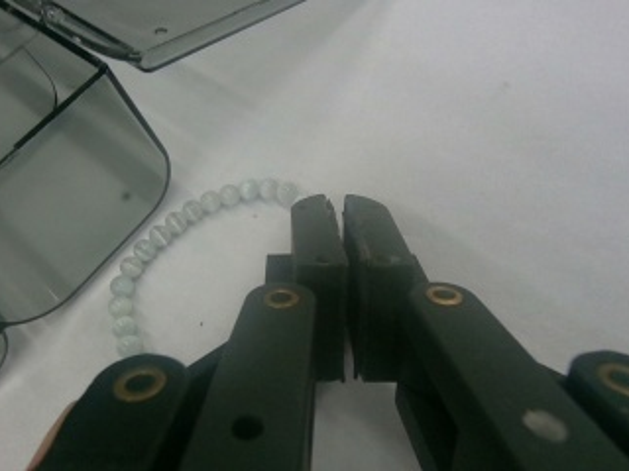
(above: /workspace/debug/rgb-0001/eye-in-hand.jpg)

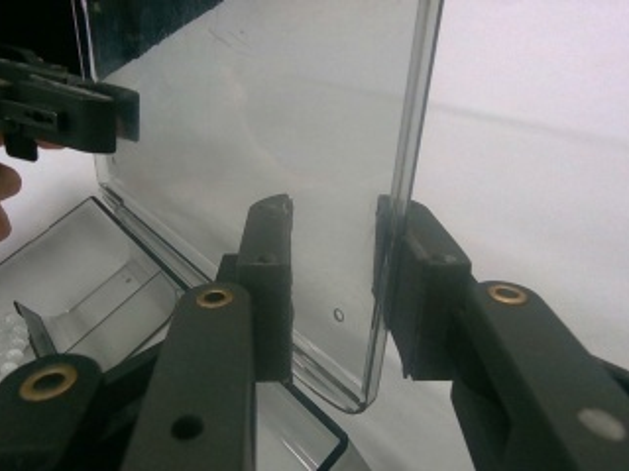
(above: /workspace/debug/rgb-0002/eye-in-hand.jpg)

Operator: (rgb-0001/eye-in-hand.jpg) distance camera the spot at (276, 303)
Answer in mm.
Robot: about 72 mm
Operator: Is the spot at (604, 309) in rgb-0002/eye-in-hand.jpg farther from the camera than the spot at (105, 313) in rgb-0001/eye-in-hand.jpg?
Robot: yes
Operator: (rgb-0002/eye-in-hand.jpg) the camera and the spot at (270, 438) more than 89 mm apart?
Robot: yes
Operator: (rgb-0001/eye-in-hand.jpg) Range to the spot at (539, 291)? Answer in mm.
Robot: about 103 mm
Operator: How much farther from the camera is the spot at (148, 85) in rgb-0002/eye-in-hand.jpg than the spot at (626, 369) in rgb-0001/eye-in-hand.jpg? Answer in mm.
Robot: 117 mm
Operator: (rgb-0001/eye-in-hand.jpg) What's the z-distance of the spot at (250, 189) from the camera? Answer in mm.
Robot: about 125 mm
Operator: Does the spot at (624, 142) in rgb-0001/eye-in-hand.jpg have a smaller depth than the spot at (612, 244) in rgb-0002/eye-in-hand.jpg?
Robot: yes
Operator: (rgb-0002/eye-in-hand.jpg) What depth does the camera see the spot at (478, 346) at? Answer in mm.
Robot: about 70 mm
